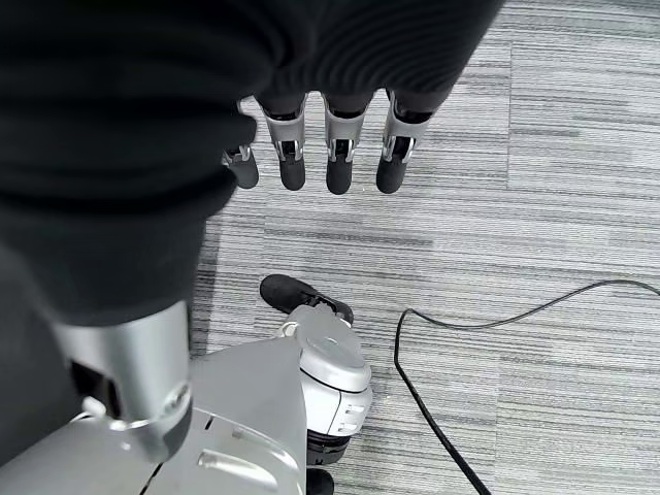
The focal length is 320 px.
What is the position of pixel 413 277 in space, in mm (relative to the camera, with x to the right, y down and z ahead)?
(190, 29, 627)

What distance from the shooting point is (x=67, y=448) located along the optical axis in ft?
0.41

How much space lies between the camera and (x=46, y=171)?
49 millimetres

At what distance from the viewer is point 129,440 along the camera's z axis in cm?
12.9

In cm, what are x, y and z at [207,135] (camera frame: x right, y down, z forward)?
(-2.0, -2.3, 6.0)

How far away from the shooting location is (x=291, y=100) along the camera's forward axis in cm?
14.1

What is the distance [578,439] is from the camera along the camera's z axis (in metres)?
0.59

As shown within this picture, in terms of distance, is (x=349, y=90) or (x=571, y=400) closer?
(x=349, y=90)

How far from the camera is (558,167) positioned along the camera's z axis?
0.62 metres

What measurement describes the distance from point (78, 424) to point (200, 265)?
21.89 inches

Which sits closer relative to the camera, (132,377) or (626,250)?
(132,377)

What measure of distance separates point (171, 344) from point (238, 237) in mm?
580

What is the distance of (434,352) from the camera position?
616 mm

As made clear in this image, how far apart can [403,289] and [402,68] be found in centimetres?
56.9

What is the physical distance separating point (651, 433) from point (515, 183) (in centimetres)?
51.4

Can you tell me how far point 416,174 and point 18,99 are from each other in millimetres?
656

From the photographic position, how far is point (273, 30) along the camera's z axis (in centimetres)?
6.2

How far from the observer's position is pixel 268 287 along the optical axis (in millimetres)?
643

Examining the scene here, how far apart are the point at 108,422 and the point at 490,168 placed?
697mm

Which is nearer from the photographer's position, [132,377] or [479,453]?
[132,377]

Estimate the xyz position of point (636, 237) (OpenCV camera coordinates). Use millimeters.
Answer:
(591, -46, 597)
